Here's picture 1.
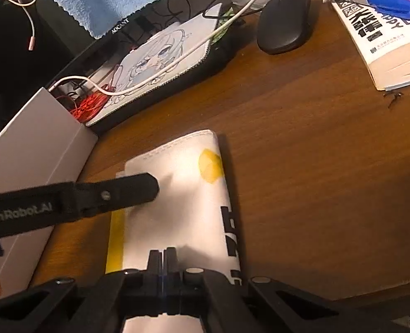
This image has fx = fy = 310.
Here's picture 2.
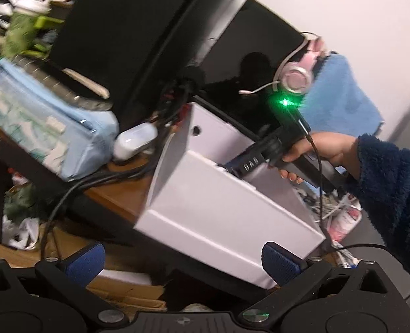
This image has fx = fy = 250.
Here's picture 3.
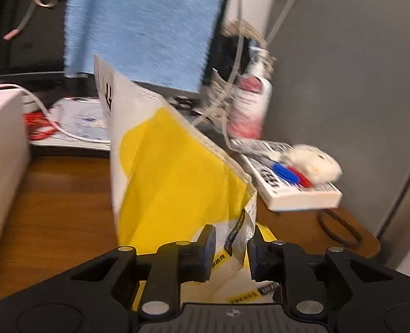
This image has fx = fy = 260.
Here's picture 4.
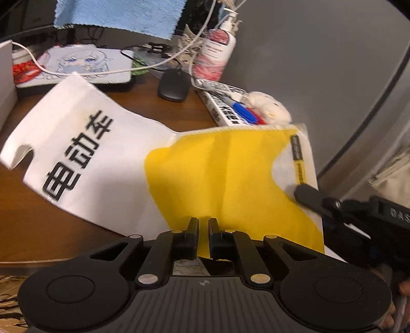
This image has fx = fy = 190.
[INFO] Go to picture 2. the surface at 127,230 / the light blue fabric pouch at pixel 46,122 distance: 16.4 centimetres
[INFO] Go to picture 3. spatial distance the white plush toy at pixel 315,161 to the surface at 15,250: 39.8 centimetres
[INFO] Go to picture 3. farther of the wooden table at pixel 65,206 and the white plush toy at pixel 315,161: The white plush toy
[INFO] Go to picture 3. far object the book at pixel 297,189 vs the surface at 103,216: The book at pixel 297,189
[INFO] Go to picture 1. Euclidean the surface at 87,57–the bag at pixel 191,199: 49.0 centimetres
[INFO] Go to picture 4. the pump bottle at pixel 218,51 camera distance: 35.8 centimetres
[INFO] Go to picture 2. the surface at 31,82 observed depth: 23.3 centimetres
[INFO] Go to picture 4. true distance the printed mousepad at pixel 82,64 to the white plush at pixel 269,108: 34.5 centimetres
